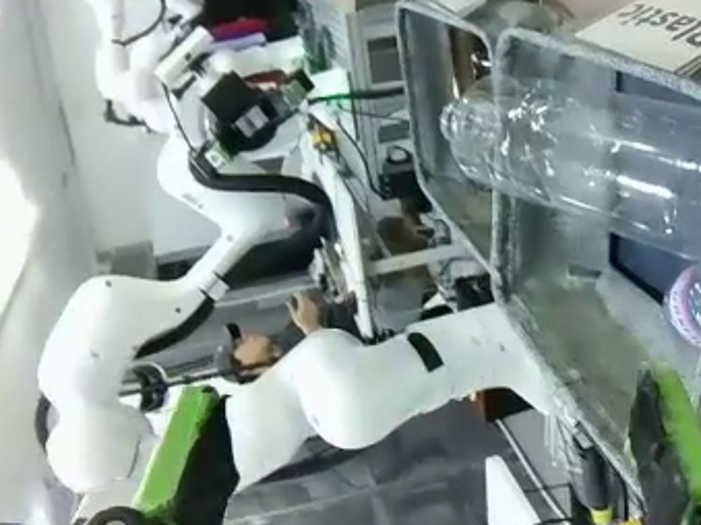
What's the depth to the surface at column 112, row 145?
approximately 5.29 m
What is the depth value of the surface at column 573, row 311?
approximately 0.55 m
Estimate depth: the surface at column 7, row 129.
approximately 4.04 m
Work out how far the surface at column 596, row 240 is from the camera's viewpoint.
approximately 0.57 m
Please tell me the depth of the surface at column 56, row 149 as seen from the camera.
approximately 4.92 m
Q: distance between the surface at column 56, row 149 and the surface at column 7, row 129?
approximately 0.88 m
